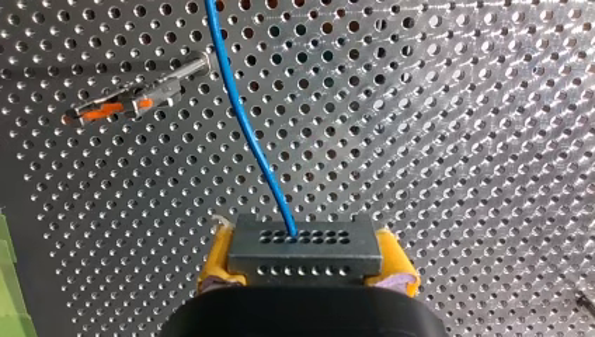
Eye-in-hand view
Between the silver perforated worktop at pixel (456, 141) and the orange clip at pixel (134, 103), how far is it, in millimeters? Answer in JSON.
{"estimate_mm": 261}
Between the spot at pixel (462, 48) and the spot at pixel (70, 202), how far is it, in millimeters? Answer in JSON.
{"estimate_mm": 359}
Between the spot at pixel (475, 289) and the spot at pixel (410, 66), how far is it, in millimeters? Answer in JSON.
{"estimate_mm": 222}
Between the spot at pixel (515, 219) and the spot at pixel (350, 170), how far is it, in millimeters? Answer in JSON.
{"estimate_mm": 153}
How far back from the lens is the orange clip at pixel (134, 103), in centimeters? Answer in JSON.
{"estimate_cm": 18}
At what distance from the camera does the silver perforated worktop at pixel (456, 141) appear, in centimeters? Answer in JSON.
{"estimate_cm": 35}
